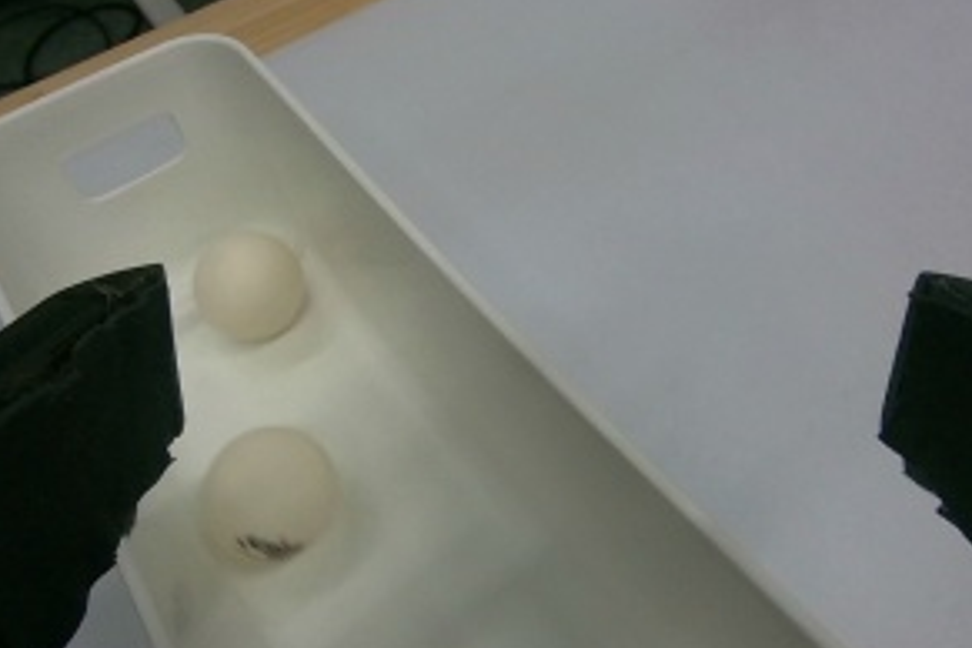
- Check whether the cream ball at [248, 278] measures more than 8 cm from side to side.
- No.
